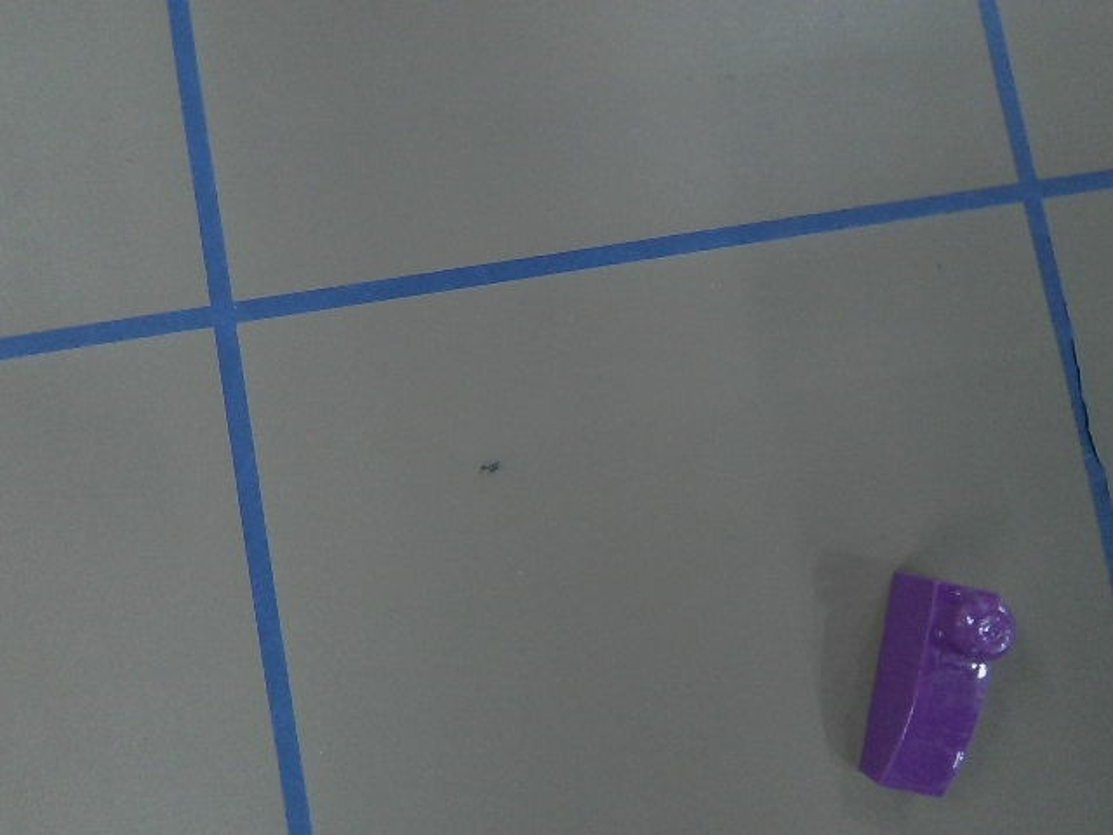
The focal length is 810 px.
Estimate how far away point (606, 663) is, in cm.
37.0
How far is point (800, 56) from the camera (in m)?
0.405
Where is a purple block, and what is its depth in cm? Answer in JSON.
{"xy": [938, 684], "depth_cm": 34.5}
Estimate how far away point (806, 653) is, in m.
0.378
